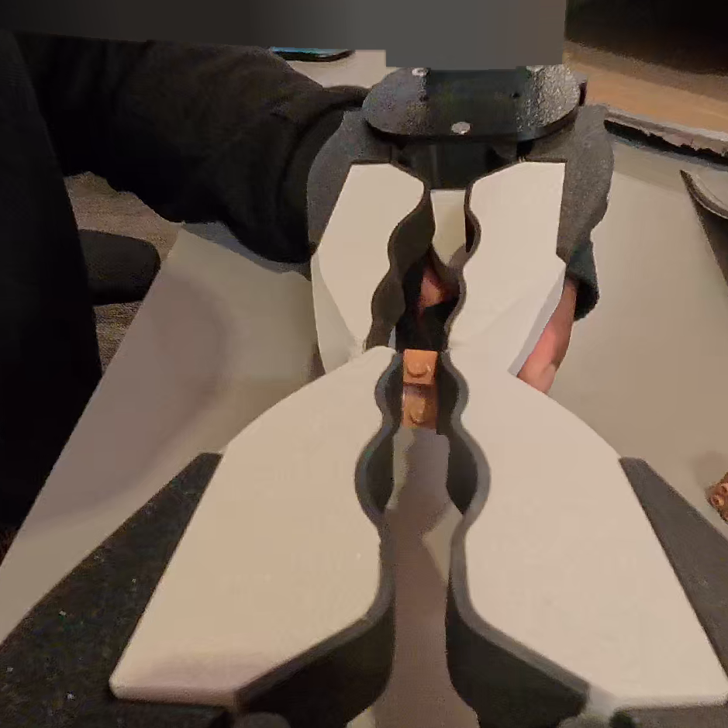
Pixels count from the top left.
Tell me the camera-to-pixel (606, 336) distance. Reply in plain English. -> Somewhere near 12.1 inches.
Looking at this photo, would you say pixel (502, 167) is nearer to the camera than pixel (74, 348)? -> Yep
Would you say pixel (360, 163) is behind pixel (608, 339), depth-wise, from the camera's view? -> Nope
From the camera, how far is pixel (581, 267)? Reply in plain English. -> The depth is 7.3 inches.
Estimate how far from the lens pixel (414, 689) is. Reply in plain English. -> 7.8 inches, roughly.
